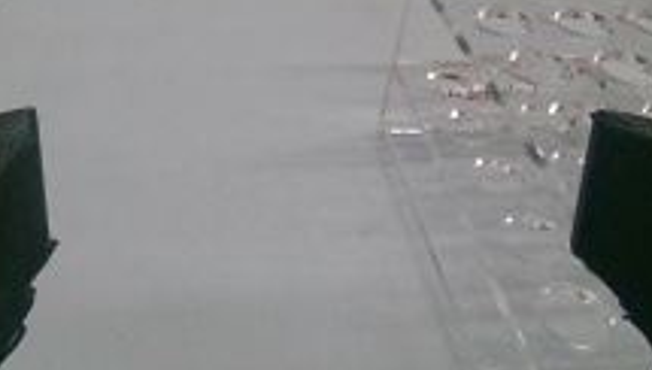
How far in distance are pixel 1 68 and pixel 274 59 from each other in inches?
4.71

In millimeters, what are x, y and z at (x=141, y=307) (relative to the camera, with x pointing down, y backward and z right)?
(36, -191, -55)

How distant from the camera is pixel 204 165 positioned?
23.8 cm

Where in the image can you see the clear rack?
(583, 116)

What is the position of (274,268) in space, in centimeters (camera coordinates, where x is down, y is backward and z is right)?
(2.6, -20.8, -1.7)

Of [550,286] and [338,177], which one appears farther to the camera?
[338,177]

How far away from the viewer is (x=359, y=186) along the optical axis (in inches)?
9.49

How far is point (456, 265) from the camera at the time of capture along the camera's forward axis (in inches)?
8.65

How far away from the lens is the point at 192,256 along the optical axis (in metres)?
0.21

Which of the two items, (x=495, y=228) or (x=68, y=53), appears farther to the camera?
(x=68, y=53)

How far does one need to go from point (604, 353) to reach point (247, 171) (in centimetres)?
12.4

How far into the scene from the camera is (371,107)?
0.907 feet

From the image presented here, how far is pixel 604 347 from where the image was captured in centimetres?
19.6

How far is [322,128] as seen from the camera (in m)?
0.26

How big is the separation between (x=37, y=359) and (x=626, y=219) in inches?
5.83

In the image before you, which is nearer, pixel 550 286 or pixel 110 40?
pixel 550 286

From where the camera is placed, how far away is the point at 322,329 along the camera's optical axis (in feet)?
0.64

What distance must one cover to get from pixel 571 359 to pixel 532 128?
72 mm
